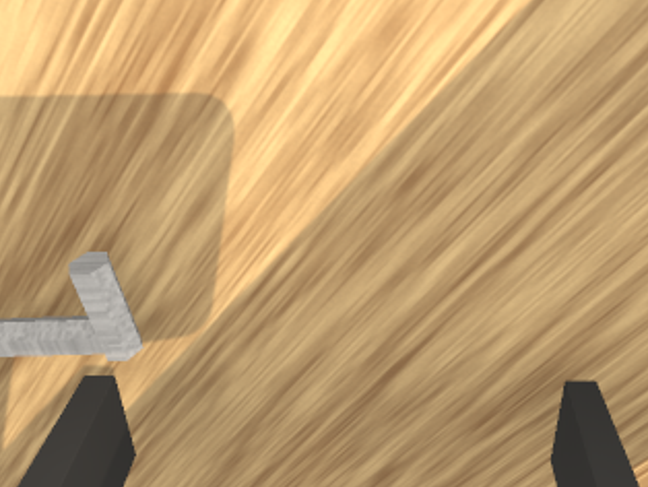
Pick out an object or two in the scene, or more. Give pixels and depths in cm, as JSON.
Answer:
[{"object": "hex key", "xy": [31, 333], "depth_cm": 13.9}]

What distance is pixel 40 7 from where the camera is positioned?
103 millimetres

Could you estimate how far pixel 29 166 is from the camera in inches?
4.78

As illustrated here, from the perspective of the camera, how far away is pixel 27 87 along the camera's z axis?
11.2 cm

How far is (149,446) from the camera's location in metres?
0.164

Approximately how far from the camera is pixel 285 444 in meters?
0.157

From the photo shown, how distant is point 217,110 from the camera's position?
0.109 metres

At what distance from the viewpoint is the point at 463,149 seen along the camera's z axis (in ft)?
0.347
